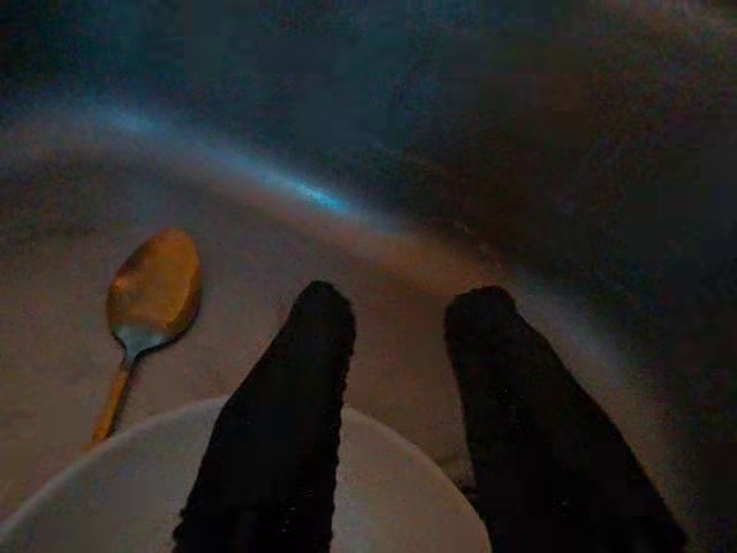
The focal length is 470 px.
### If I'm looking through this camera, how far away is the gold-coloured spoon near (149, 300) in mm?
219 millimetres

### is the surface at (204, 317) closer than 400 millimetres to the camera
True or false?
true

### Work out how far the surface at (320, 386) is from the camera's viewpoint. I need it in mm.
69 millimetres

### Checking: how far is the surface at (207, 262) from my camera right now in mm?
251 millimetres

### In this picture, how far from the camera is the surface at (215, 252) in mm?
255 millimetres

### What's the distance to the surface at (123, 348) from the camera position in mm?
213 millimetres

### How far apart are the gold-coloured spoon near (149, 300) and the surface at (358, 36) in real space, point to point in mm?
161 millimetres

